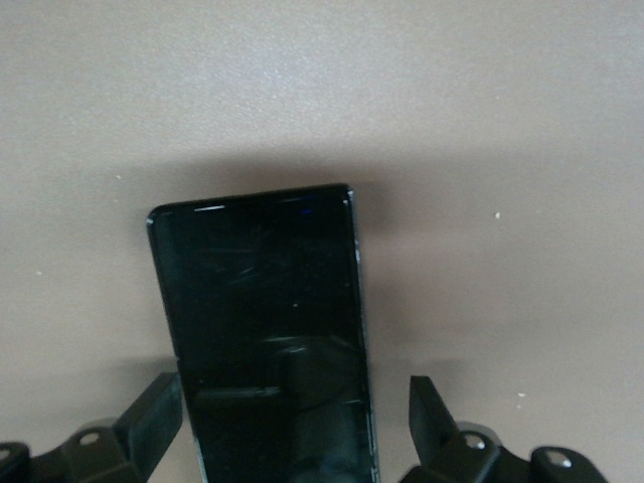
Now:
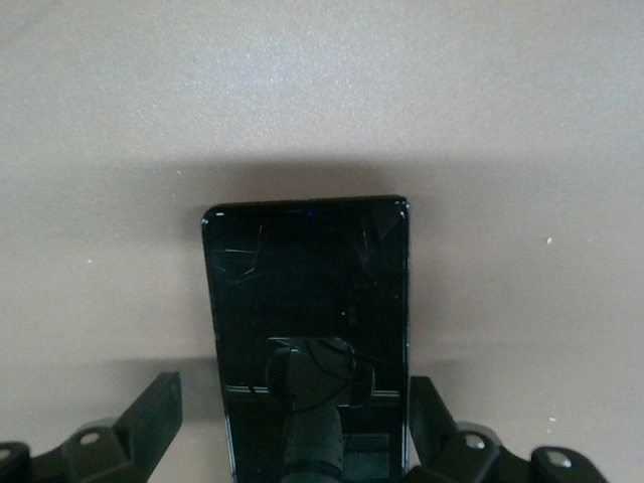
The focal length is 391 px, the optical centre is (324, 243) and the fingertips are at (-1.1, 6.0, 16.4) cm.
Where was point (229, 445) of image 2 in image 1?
[196, 443]
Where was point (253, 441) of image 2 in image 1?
[218, 437]
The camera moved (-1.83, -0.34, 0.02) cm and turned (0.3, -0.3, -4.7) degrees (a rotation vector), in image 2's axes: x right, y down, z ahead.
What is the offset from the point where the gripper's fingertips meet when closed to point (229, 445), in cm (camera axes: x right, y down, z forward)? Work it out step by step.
In image 1: (196, 443)
Lens distortion: small
Without the rotation = (196, 443) rotated by (-0.3, 0.3, 4.7) degrees = (182, 434)
Disparity in x = 182 − 229 = -47 px
Pixels from centre = 182 − 324 = -142 px
Depth = (focal length × move right − pixels from centre × move ahead) / disparity = (391 × (-1.83) − (-142) × 0.02) / (-47) = (-715.53 − (-2.84)) / (-47) = -712.69 / (-47) = 15.2 cm
Right of the camera = (x − centre x) × depth / focal length = (229 − 324) × 15.2 / 391 = -3.7 cm
Down from the camera = (y − centre y) × depth / focal length = (445 − 243) × 15.2 / 391 = 7.9 cm
From the fingertips = (right, down, depth) − fingertips = (-3.7, 7.9, 15.2) − (-1.1, 6.0, 16.4) = (-2.6, 1.9, -1.2) cm
Between the fingers? maybe
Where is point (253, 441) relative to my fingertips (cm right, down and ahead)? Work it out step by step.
In image 1: (218, 437)
Lens distortion: small
Without the rotation = (218, 437) rotated by (-0.3, 0.3, 4.7) degrees = (204, 430)
Disparity in x = 204 − 253 = -49 px
Pixels from centre = 204 − 324 = -120 px
Depth = (focal length × move right − pixels from centre × move ahead) / disparity = (391 × (-1.83) − (-120) × 0.02) / (-49) = (-715.53 − (-2.4)) / (-49) = -713.13 / (-49) = 14.6 cm
Right of the camera = (x − centre x) × depth / focal length = (253 − 324) × 14.6 / 391 = -2.7 cm
Down from the camera = (y − centre y) × depth / focal length = (441 − 243) × 14.6 / 391 = 7.4 cm
From the fingertips = (right, down, depth) − fingertips = (-2.7, 7.4, 14.6) − (-1.1, 6.0, 16.4) = (-1.6, 1.4, -1.8) cm
Between the fingers? maybe
